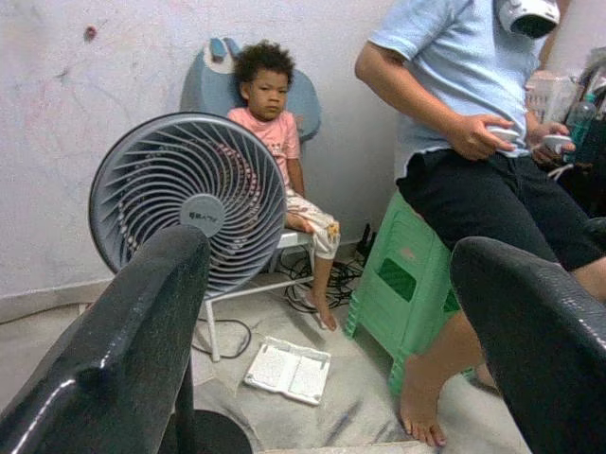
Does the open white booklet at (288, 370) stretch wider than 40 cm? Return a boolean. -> False
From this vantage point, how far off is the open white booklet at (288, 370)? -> Maybe 44.8 in.
